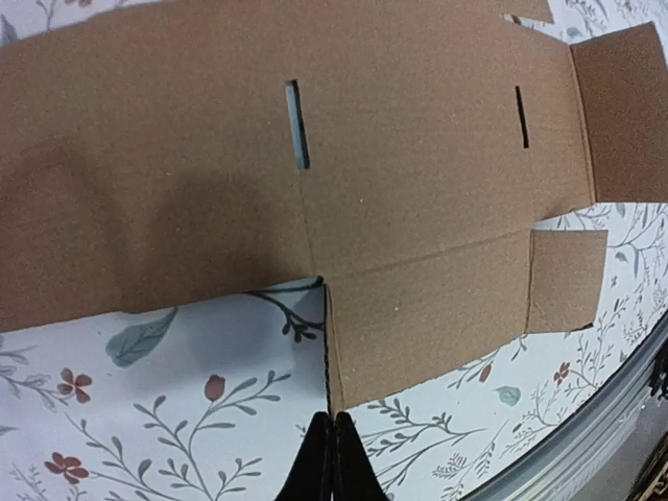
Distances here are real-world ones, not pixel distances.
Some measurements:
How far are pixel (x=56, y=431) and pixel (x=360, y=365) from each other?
Approximately 0.127m.
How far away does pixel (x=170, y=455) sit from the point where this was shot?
0.116m from the camera.
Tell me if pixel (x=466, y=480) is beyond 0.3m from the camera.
nope
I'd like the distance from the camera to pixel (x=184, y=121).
Roughly 0.097m.
